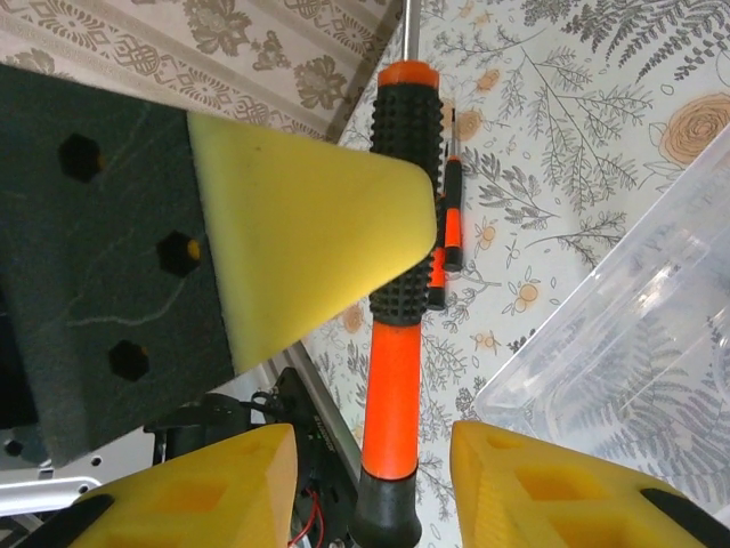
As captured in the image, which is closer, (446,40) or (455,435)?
(455,435)

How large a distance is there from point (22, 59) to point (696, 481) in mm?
617

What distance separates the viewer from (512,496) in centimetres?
6.1

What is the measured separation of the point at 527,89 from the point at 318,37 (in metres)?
0.312

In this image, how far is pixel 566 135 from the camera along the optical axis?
298 mm

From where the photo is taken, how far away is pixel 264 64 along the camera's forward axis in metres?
0.527

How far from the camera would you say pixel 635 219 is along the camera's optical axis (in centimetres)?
25.1

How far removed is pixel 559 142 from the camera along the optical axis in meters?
0.300

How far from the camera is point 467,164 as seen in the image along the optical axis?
36.1 cm

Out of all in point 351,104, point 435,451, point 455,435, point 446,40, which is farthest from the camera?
point 351,104

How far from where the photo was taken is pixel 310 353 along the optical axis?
0.476 meters

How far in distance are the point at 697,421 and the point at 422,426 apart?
0.177 meters

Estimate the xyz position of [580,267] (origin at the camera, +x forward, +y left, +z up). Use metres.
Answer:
(0.270, -0.129, 0.004)

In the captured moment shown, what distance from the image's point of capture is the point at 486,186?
34.1 centimetres

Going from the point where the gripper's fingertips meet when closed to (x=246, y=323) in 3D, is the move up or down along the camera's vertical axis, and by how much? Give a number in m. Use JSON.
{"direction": "up", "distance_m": 0.029}

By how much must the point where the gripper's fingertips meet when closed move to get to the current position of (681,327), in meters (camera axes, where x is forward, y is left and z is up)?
(0.129, -0.157, 0.009)

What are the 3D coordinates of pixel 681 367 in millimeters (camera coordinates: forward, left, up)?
(218, -155, -46)

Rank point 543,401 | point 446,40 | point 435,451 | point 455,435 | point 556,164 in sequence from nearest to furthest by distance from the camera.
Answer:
point 455,435 < point 543,401 < point 556,164 < point 435,451 < point 446,40

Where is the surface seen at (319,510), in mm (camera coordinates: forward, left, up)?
(395, 43, -212)

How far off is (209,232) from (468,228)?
1.017ft

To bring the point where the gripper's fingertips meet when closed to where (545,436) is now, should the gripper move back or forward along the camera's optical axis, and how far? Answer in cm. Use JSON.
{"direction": "forward", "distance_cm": 16.9}

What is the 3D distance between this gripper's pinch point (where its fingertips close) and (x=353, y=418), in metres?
0.319

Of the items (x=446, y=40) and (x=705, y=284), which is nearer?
(x=705, y=284)

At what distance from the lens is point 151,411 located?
2.20 inches

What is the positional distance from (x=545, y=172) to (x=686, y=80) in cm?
8.9

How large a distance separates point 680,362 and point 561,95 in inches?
7.53
